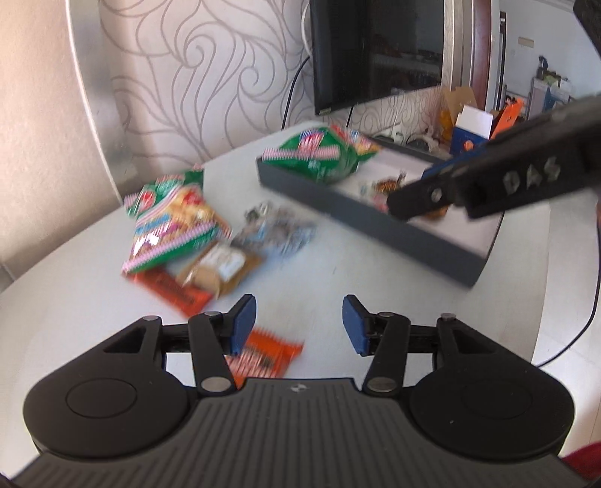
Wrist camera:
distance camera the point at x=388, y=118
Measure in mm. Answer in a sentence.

The camera is 1075 millimetres from the point at x=388, y=118.

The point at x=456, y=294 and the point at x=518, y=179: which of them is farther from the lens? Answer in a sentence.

The point at x=456, y=294 lies farther out.

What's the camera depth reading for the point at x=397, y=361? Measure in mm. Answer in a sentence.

I'd estimate 68 millimetres.

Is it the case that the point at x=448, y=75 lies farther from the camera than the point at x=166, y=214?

yep

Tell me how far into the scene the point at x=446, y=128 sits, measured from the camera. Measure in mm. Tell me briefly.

Approximately 1401 millimetres.

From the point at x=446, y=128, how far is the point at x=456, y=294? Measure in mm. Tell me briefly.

Roughly 1542 millimetres in a straight line.

